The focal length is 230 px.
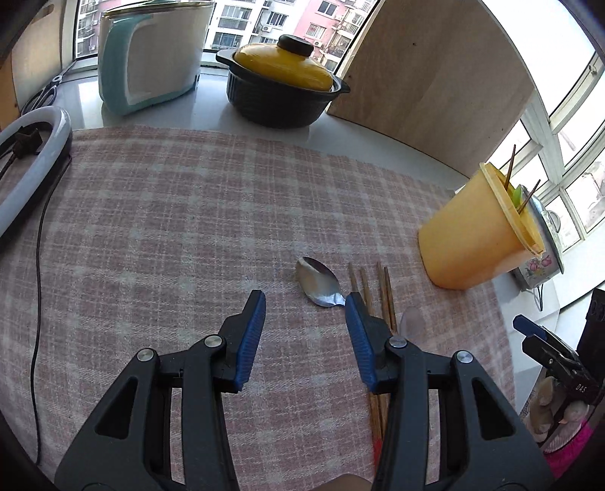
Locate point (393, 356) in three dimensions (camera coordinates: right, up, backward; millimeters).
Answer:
(31, -41, -69)

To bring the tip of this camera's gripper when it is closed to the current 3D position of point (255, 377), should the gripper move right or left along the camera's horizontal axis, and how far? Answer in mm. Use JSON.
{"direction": "left", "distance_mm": 34}

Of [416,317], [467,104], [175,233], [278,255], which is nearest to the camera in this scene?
[175,233]

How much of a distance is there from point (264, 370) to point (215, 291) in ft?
0.23

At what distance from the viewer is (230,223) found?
0.20 metres

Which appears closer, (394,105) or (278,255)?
(278,255)

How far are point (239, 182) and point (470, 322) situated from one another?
355 mm

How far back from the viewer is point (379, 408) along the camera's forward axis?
0.503 ft

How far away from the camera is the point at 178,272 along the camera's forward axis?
15.7 centimetres

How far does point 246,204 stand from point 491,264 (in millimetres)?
266

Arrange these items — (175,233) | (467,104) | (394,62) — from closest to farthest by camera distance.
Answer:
(175,233) → (394,62) → (467,104)

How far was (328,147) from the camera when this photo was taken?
320 millimetres

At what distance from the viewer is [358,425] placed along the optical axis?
14.4cm

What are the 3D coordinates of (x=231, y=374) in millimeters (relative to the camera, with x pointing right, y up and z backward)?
(-24, -45, -65)

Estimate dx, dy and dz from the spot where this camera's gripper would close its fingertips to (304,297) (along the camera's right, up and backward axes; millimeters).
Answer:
(1, -14, -58)

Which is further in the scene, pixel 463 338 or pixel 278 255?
pixel 463 338

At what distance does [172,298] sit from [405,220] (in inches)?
11.35

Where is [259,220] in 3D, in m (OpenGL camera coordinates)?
(-0.040, 0.016, -0.208)

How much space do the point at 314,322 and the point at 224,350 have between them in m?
0.12

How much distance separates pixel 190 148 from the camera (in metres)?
0.22

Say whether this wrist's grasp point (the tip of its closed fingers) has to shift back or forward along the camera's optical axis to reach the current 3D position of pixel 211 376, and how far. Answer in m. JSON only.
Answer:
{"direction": "back", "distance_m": 0.072}

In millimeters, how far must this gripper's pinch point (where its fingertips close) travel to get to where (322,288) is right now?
63

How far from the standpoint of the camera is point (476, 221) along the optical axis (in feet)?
0.64

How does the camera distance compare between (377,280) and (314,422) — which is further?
(377,280)

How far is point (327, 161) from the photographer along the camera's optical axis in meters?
0.30

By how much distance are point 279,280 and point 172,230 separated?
9.8 centimetres

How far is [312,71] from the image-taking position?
0.24 meters
